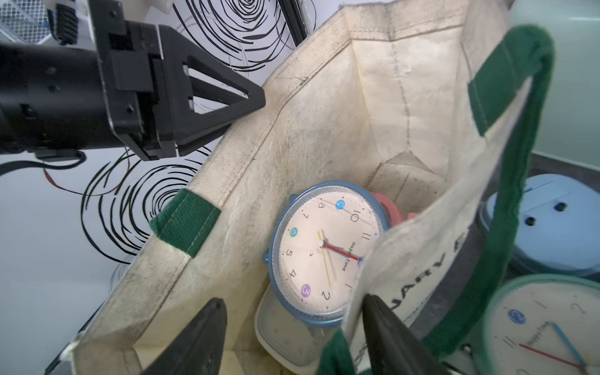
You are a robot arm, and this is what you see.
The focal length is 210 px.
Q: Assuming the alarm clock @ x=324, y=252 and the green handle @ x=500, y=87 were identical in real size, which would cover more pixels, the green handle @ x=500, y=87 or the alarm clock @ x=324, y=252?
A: The green handle
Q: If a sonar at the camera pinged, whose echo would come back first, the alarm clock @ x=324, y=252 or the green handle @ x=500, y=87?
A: The green handle
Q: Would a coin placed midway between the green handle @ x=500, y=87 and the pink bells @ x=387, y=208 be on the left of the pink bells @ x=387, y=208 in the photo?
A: No
